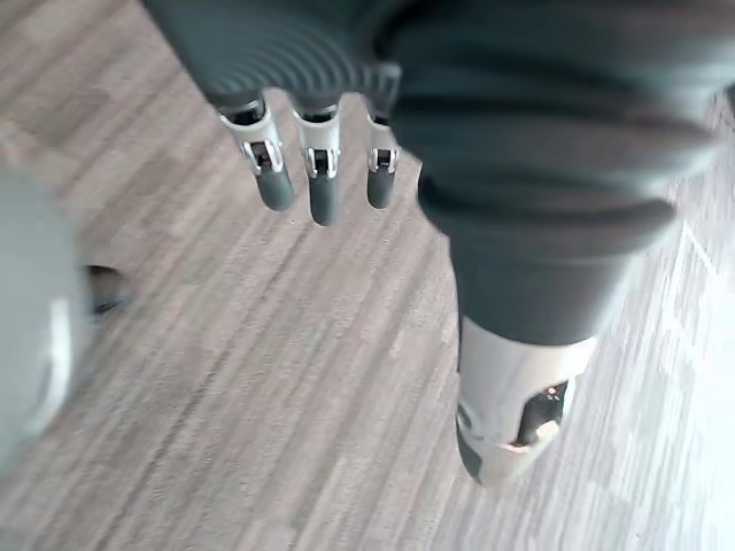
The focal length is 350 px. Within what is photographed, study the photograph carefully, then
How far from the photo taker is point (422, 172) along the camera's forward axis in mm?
62

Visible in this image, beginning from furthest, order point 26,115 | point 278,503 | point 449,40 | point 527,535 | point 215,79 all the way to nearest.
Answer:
point 527,535
point 278,503
point 26,115
point 215,79
point 449,40

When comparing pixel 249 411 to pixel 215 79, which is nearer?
pixel 215 79

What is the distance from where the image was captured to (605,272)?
58mm

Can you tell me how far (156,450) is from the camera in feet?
1.660

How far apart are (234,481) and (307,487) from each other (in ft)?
0.423

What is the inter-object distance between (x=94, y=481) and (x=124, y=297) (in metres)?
0.248

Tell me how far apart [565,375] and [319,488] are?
2.200 ft

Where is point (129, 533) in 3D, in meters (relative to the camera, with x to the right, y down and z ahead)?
(-0.345, 0.345, 0.483)

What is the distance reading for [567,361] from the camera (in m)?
0.074

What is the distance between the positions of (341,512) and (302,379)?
26.6 cm

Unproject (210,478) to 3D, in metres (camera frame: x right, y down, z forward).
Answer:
(-0.257, 0.298, 0.540)

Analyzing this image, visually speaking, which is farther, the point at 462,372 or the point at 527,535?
the point at 527,535

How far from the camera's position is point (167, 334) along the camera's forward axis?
524 mm

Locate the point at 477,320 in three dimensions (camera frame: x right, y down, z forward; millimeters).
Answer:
(20, 7, 70)

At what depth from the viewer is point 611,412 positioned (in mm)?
1284

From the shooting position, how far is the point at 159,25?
0.065m

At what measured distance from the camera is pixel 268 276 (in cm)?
60.8

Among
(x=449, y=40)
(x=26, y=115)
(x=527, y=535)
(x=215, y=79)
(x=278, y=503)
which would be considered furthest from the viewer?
(x=527, y=535)

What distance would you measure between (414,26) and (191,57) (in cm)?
4.8

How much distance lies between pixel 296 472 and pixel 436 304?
44.9cm

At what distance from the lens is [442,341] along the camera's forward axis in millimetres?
824

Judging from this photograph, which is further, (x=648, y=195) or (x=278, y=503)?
(x=278, y=503)
